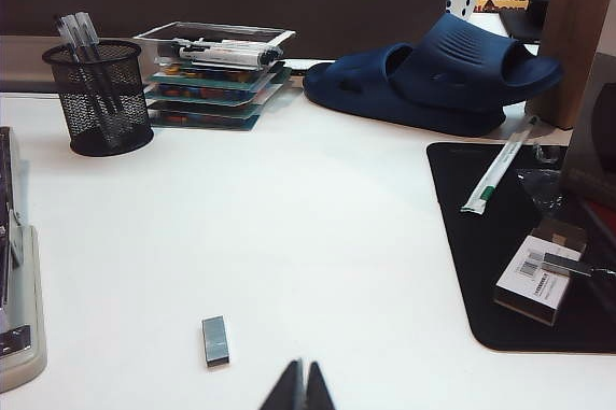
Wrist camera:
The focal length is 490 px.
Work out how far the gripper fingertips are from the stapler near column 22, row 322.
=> 10.8 inches
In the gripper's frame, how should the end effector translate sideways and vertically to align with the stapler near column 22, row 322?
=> left: 7.5 inches and down: 5.6 inches
